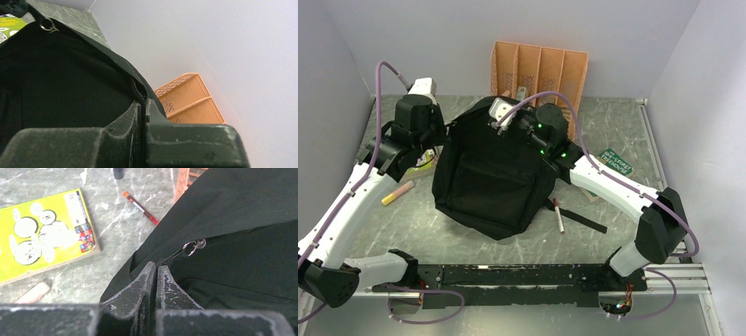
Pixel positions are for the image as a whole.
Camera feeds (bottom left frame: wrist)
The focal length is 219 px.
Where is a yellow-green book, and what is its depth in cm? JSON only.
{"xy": [29, 237], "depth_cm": 38.4}
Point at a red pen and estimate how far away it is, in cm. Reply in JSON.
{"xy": [140, 207], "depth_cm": 45.3}
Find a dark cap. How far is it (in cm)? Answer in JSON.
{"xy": [118, 168], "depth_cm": 42.8}
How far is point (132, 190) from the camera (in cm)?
46.5
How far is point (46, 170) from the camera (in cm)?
43.8
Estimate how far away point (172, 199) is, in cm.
47.9
